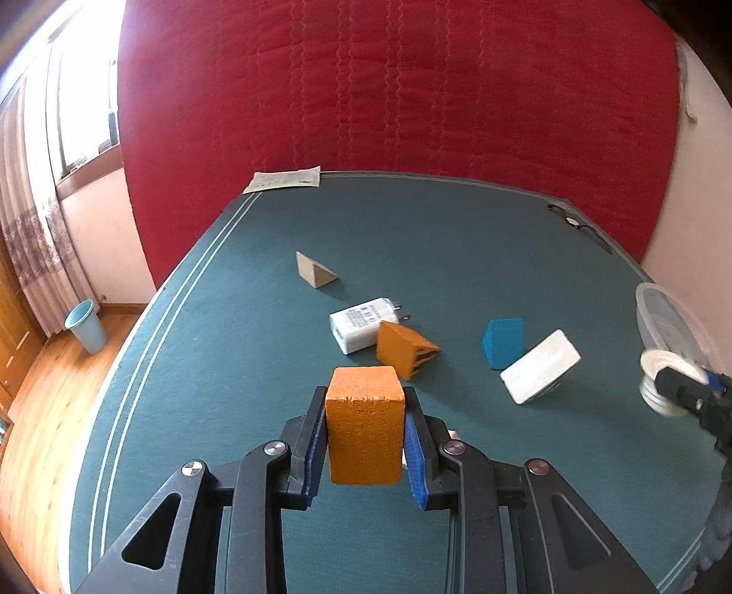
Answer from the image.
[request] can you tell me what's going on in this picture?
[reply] a gripper holds an orange block above a dark teal table with a few blocks and a white plug adapter on it, in front of a red quilted backdrop.
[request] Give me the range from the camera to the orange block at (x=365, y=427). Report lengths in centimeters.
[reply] roughly 10.0cm
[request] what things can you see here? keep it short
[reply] gripper, colored blocks, white plug adapter, glasses, plastic tub, blue bin, curtain, window
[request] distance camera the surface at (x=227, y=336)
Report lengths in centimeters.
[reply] roughly 20.8cm
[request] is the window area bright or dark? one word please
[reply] bright
